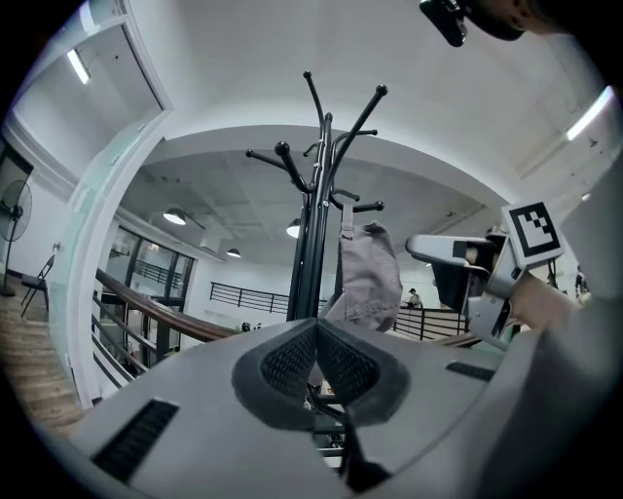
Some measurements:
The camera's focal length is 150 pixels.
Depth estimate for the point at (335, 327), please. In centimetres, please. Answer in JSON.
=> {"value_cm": 9}
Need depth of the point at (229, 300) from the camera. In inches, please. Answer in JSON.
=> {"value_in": 219}
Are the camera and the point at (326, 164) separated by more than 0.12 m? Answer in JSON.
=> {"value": true}
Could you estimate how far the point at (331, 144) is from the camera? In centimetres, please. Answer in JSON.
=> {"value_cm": 34}
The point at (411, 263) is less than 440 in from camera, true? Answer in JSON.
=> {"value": true}
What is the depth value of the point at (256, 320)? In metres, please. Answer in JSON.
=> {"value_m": 5.44}
